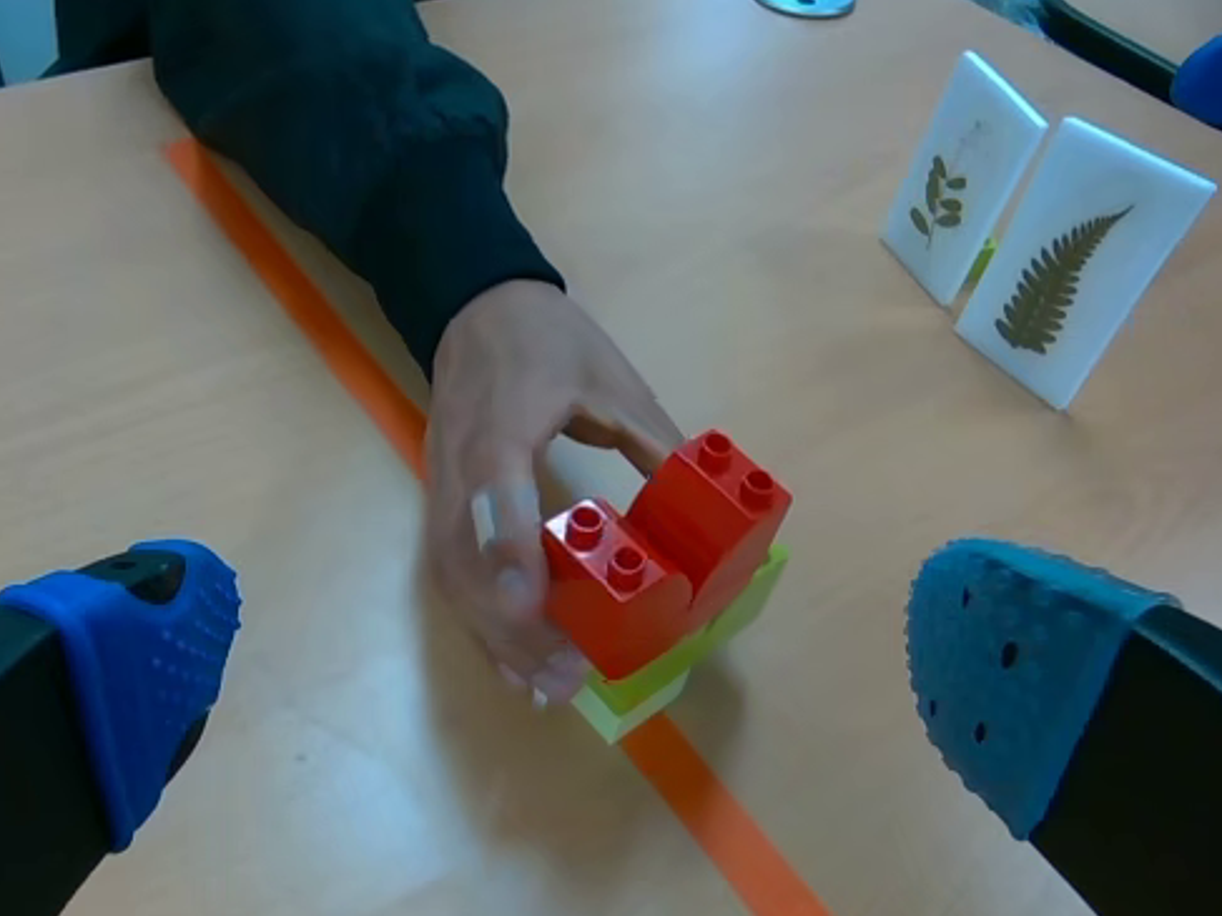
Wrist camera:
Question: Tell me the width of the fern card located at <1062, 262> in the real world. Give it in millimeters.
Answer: 60 mm

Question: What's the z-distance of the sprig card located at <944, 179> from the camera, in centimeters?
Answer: 47.2 cm

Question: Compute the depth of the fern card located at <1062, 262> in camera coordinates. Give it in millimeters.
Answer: 416 mm

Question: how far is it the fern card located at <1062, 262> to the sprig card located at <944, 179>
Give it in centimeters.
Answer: 8.3 cm

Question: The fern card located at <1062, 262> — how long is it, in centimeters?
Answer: 10.3 cm

